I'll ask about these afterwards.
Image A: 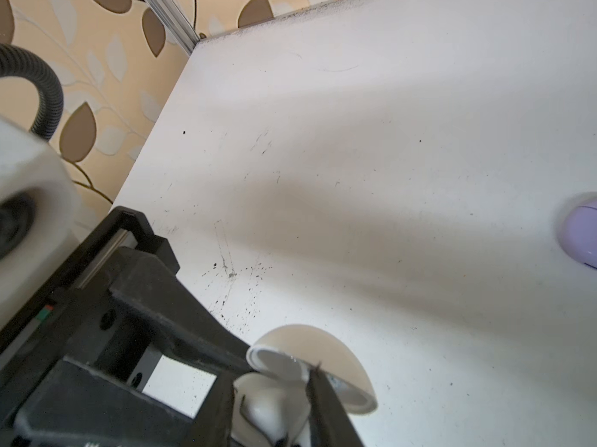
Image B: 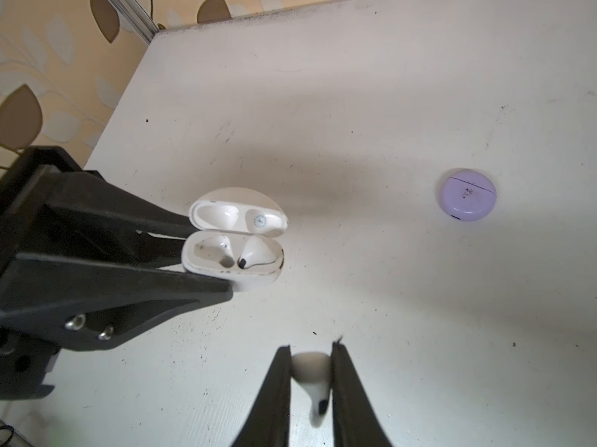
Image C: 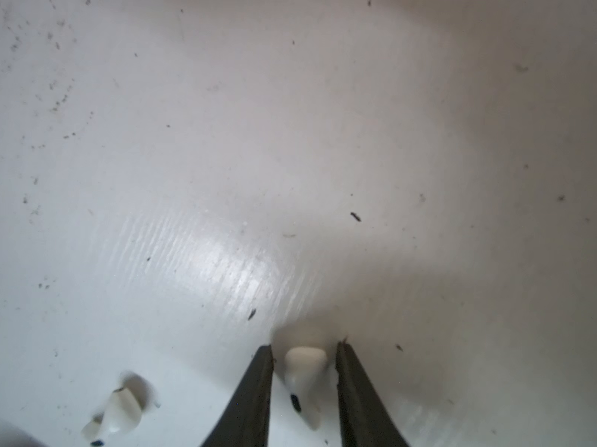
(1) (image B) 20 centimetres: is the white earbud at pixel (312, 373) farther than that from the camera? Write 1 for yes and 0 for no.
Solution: 0
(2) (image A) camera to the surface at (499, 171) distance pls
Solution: 27.3 centimetres from the camera.
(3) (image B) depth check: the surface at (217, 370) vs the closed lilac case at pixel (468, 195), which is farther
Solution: The farther one is the surface at (217, 370).
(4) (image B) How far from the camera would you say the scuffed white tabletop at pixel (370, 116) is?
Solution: It's roughly 32.9 centimetres from the lens.
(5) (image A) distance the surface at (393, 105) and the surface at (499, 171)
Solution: The distance is about 13.2 centimetres.
